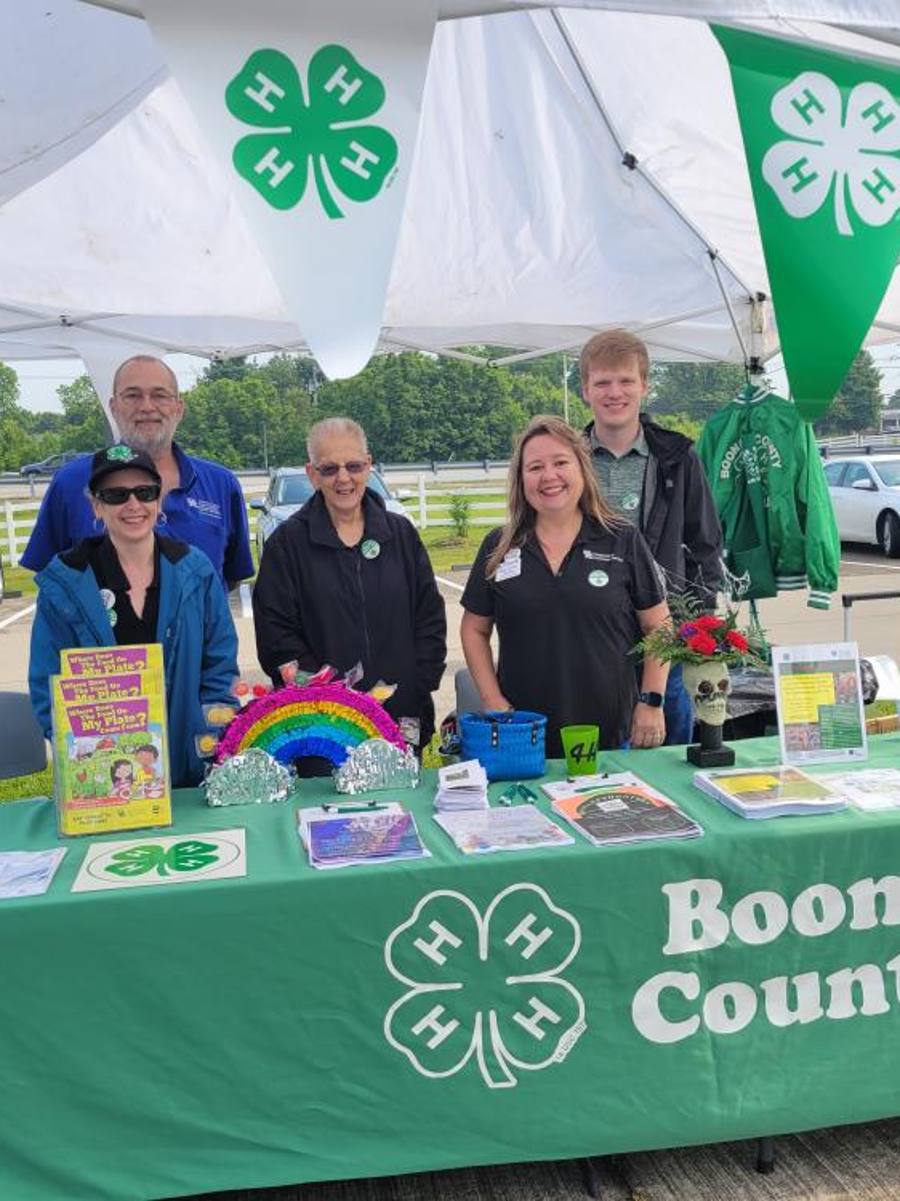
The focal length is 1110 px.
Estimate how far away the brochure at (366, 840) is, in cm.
221.3
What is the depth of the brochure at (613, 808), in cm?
235.4
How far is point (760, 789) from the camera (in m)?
2.404
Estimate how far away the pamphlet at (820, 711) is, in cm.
268.8
